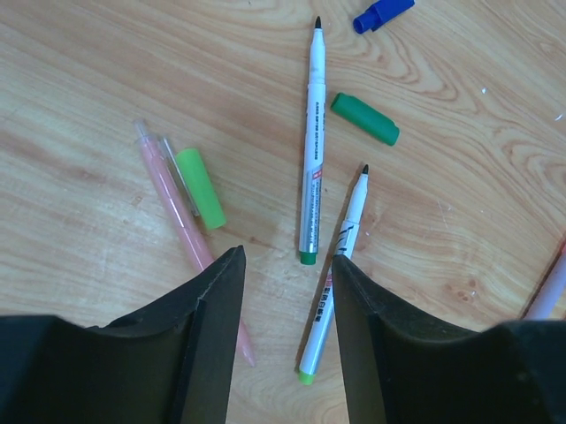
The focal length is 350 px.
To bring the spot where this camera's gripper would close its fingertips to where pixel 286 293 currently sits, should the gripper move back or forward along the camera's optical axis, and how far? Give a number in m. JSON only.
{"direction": "forward", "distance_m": 0.054}

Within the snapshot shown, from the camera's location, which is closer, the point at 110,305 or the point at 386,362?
the point at 386,362

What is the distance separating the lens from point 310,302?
0.681 feet

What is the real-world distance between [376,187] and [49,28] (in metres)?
0.188

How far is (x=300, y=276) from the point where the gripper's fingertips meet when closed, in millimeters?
58

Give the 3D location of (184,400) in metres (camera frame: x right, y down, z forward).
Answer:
(-0.021, 0.038, 0.069)

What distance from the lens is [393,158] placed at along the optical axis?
21.0 cm

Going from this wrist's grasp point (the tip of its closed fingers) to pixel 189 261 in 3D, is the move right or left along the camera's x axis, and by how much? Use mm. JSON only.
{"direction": "left", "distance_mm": 53}

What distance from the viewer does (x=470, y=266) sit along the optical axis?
0.232 metres

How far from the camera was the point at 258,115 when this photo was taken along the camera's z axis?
0.189 m

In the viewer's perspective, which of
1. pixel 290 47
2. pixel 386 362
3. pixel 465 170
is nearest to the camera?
pixel 386 362

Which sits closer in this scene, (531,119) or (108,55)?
(108,55)

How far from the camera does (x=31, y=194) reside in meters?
0.167

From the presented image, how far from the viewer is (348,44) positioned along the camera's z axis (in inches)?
7.71

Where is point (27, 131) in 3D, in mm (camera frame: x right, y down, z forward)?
(-125, -41, 164)

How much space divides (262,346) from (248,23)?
18.1 cm

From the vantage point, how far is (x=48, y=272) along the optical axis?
173 mm

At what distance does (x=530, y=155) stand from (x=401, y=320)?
0.219 metres

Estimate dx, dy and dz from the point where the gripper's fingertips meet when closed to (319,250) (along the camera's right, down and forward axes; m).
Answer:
(0.019, 0.002, 0.056)

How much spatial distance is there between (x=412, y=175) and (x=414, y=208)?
21 millimetres

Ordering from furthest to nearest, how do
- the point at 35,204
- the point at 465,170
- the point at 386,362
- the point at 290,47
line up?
the point at 465,170 → the point at 290,47 → the point at 35,204 → the point at 386,362

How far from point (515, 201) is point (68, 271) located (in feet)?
0.910

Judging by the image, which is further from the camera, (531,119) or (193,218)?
(531,119)

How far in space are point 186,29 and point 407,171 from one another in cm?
14.8

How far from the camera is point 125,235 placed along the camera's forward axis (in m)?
0.179

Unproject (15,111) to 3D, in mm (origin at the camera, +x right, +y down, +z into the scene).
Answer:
(-130, -49, 162)

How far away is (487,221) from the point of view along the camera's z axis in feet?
0.758
